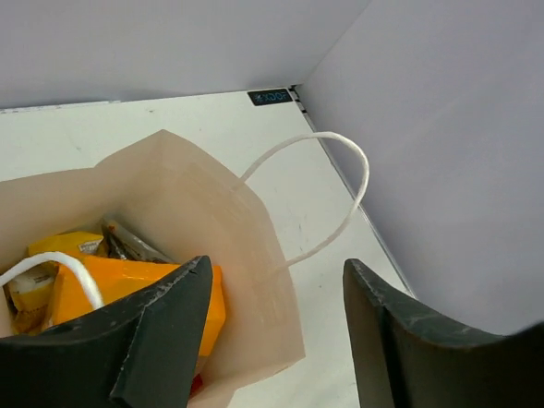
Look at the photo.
finger-to-paper bag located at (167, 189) gap: 8 inches
